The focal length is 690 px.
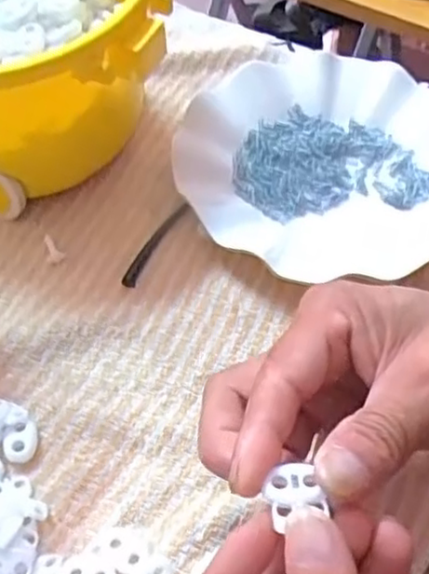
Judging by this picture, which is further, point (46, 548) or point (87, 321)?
point (87, 321)

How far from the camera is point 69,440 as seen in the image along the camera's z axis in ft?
1.050

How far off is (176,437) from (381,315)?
12.1 cm

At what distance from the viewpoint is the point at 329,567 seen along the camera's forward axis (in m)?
0.203

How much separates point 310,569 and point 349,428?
0.164ft

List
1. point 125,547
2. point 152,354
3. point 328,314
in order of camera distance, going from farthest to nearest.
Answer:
point 152,354
point 125,547
point 328,314

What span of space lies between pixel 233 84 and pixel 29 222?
6.28 inches

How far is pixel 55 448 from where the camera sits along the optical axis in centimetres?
31.8

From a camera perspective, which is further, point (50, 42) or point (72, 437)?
point (50, 42)

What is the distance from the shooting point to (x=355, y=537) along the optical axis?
224mm

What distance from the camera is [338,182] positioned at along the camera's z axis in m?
0.417

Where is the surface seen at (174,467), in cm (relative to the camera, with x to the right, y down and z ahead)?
(-1.8, 8.3, 31.2)

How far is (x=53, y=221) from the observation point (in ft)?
1.304

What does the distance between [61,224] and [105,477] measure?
15.6 cm

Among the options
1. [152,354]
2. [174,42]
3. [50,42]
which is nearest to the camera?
[152,354]

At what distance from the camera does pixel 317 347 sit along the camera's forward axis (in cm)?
24.7

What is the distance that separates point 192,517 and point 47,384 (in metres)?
0.099

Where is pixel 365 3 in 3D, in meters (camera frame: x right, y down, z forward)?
(0.121, -0.227, 0.556)

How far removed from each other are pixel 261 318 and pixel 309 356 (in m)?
0.116

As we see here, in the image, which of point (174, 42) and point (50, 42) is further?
point (174, 42)

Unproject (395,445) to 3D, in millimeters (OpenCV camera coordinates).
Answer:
(61, 53, 228)

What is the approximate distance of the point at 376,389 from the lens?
24.4 cm

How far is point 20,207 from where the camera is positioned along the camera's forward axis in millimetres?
394
